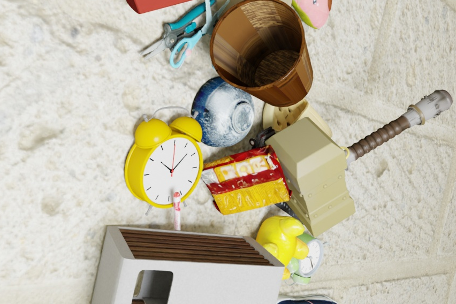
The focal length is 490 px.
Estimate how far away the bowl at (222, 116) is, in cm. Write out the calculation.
Opposite edges: (219, 76), (219, 147)
True span ≈ 11.0 cm
Apparent span = 147 - 76 = 71 px
Distance from the camera = focal length × true span / apparent span = 490 × 11.0 / 71 = 75.9 cm
